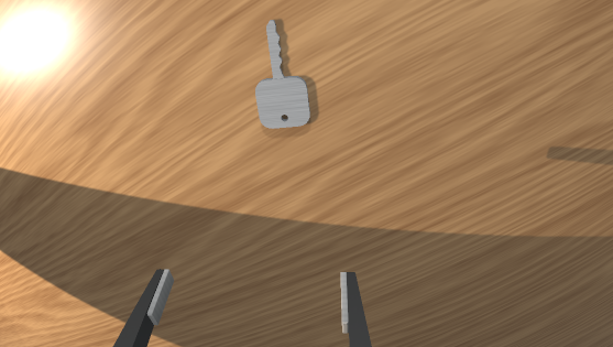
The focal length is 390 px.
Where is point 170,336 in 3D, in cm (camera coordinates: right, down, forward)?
(-13.0, 15.3, 32.8)

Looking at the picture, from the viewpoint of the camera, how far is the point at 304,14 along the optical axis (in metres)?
0.183

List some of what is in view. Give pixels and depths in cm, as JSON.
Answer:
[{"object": "key", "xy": [281, 91], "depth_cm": 20.1}]

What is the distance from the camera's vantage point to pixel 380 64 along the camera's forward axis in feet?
0.635

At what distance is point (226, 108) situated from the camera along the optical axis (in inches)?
8.33

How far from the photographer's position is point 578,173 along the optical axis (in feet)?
0.718

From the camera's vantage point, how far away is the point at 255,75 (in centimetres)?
20.1

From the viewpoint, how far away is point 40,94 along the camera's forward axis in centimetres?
21.3

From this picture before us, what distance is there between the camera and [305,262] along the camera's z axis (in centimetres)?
26.6

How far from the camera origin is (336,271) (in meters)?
0.269
